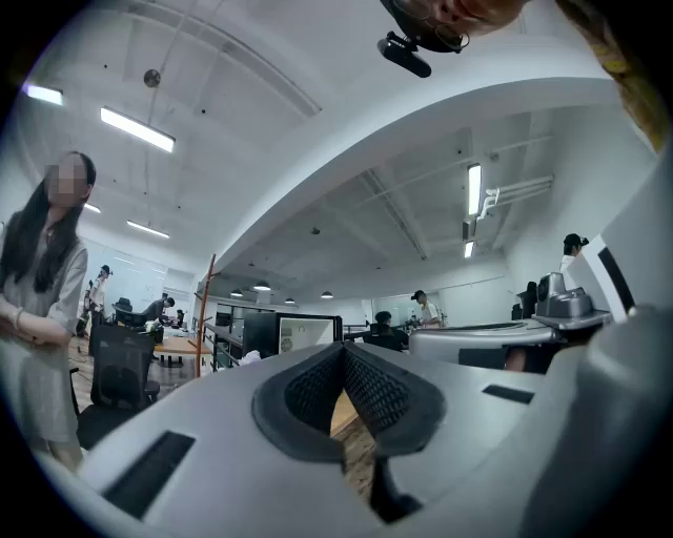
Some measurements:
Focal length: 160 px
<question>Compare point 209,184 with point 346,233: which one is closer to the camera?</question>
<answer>point 209,184</answer>
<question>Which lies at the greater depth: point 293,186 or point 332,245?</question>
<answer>point 332,245</answer>
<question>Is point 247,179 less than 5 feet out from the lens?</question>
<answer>no</answer>
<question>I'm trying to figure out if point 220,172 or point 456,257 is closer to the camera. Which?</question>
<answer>point 220,172</answer>
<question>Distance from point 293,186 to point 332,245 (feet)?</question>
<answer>around 10.5 feet</answer>
